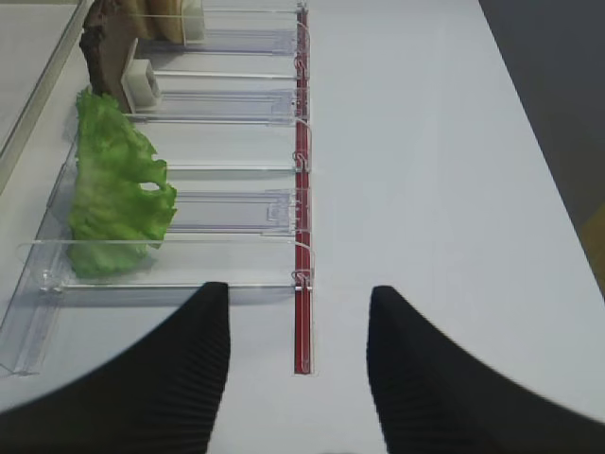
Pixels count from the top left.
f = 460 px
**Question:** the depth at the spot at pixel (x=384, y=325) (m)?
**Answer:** 0.102 meters.

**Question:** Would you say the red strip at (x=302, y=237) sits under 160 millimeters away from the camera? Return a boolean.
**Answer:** False

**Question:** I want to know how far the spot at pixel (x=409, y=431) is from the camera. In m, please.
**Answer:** 0.084 meters.

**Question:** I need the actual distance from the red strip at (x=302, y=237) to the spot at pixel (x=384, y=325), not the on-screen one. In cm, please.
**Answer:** 23.4 centimeters.

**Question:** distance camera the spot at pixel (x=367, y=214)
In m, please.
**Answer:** 0.350 meters.

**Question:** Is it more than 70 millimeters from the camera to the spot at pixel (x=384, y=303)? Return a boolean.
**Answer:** True

